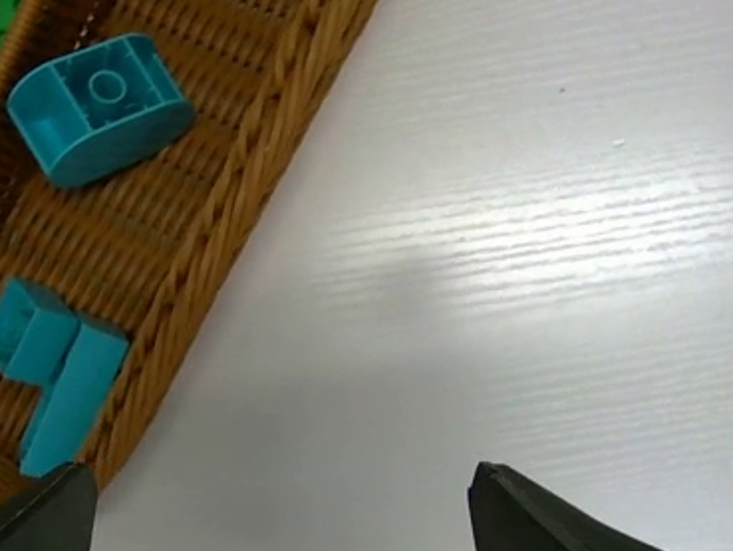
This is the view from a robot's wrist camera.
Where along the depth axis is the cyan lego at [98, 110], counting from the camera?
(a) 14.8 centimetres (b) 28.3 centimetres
(b)
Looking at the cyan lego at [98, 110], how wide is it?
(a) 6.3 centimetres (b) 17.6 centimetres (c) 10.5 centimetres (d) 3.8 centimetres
(a)
